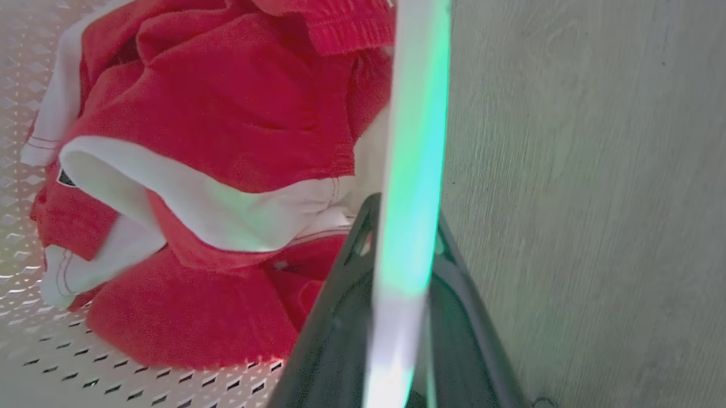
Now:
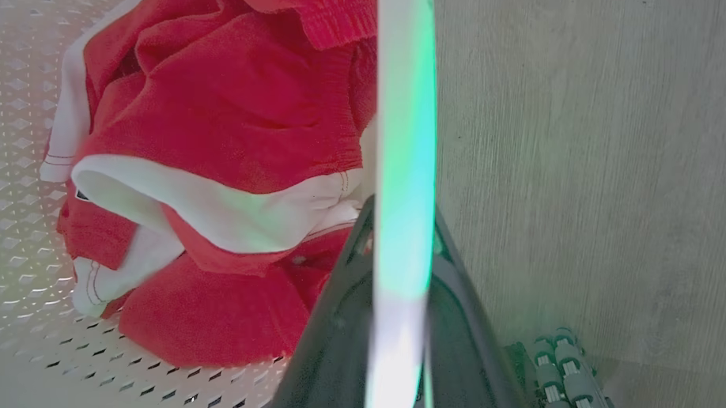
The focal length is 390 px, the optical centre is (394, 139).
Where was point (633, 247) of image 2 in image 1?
[624, 316]
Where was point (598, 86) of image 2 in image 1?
[605, 146]
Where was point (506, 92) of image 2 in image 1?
[508, 141]
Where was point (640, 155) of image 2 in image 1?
[641, 222]
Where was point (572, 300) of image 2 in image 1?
[554, 363]
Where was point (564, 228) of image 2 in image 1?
[554, 290]
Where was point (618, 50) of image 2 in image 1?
[630, 110]
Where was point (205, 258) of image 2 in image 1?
moved
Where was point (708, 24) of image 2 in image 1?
out of view
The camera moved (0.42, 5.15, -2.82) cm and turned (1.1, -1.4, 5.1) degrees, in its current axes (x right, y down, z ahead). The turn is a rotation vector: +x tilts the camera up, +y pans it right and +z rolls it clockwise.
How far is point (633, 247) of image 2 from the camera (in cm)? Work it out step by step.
Match in image 1: (624, 316)
Lens distortion: small
With the camera's turn undone = (624, 316) rotated by (-1.1, 1.4, -5.1) degrees = (655, 306)
Shift in y = 306 − 247 = 59 px
Pixels from centre = 306 − 139 = 167 px
Depth = (focal length × move down − pixels from centre × move ahead) / shift = (390 × 5.15 − 167 × (-2.82)) / 59 = (2008.5 − (-470.94)) / 59 = 2479.44 / 59 = 42.0 cm
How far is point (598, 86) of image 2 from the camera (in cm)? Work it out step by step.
Match in image 1: (605, 146)
Lens distortion: small
With the camera's turn undone = (605, 146) rotated by (-1.1, 1.4, -5.1) degrees = (618, 134)
Shift in y = 134 − 86 = 48 px
Pixels from centre = 134 − 139 = -5 px
Depth = (focal length × move down − pixels from centre × move ahead) / shift = (390 × 5.15 − (-5) × (-2.82)) / 48 = (2008.5 − 14.1) / 48 = 1994.4 / 48 = 41.6 cm
